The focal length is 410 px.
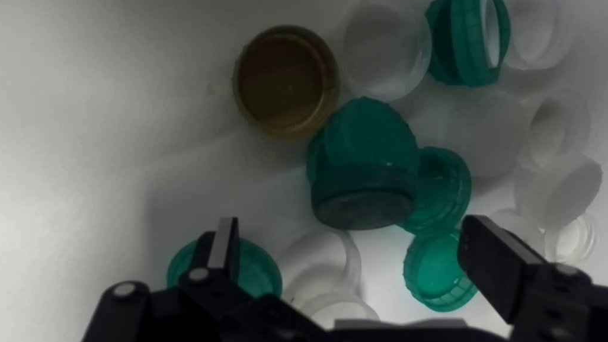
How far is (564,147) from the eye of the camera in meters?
0.22

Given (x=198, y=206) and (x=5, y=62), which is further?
(x=198, y=206)

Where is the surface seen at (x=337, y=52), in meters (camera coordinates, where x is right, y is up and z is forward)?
(0.013, 0.047, 0.164)

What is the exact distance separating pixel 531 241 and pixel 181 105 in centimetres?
18.4

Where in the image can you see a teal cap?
(436, 270)

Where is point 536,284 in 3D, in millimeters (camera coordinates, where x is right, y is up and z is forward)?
(61, -30, 111)

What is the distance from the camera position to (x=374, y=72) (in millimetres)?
171

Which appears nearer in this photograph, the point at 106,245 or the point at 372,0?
the point at 106,245

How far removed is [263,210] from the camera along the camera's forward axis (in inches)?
6.50

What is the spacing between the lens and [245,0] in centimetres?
14.9

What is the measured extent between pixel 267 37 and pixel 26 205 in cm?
10.3

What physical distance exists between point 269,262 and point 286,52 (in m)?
0.08

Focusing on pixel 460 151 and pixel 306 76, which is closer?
pixel 306 76

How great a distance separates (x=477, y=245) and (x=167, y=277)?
117 mm

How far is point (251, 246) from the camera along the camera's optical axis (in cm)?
16.1

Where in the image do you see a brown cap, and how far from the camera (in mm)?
(286, 80), 154 mm

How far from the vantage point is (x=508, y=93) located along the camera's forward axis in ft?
0.64

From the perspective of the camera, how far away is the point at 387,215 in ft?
0.52

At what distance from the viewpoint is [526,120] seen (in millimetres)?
200
